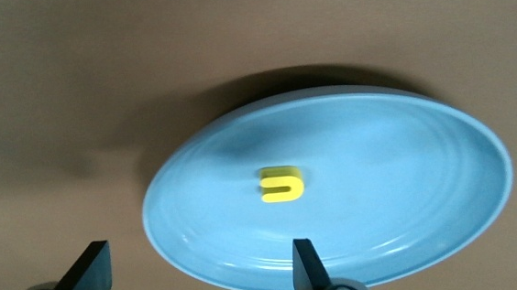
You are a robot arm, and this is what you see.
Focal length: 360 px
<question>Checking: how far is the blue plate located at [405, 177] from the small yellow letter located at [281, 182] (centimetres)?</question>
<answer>Around 7.4 centimetres, point to point.</answer>
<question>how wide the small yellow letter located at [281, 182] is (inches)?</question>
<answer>It's about 0.9 inches across.</answer>
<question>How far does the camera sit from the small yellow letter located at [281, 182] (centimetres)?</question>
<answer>It's roughly 19.6 centimetres from the lens.</answer>
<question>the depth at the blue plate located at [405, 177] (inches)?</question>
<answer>The depth is 8.1 inches.</answer>
